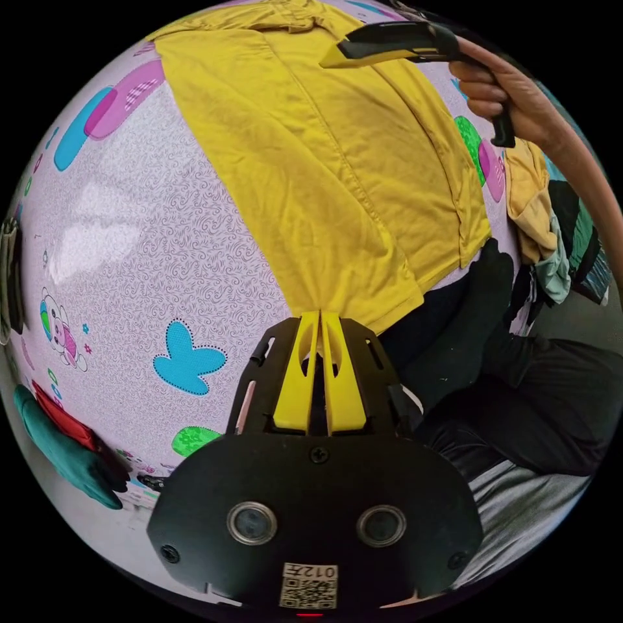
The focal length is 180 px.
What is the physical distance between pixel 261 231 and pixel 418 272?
0.202m

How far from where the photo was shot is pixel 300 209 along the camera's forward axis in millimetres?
156

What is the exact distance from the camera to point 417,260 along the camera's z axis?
0.213 metres

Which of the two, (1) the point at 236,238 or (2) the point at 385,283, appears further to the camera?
(2) the point at 385,283

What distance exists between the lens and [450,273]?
247 millimetres

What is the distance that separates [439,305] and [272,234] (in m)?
0.261

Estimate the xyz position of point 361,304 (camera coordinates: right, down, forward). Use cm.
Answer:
(5.5, -1.4, 20.3)

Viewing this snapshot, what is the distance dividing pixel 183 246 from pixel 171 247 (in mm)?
14

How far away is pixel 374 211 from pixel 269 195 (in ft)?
0.357

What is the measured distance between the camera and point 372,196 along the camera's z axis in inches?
6.57

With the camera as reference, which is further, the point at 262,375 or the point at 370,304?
the point at 370,304

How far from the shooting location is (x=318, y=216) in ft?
0.530

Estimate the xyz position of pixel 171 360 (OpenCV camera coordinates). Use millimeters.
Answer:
(-177, 55, 184)

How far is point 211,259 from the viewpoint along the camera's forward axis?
15.9 cm

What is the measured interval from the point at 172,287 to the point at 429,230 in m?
0.321

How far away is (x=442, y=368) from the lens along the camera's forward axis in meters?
0.232

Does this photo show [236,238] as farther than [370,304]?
No

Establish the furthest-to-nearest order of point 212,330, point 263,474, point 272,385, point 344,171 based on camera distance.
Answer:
point 212,330, point 344,171, point 272,385, point 263,474

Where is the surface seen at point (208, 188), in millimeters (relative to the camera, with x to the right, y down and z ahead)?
(-99, -121, 130)

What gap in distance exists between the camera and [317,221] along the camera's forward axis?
0.538 feet

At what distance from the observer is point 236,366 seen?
0.689 feet

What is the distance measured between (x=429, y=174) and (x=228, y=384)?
390 mm

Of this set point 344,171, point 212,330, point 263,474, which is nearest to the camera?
point 263,474
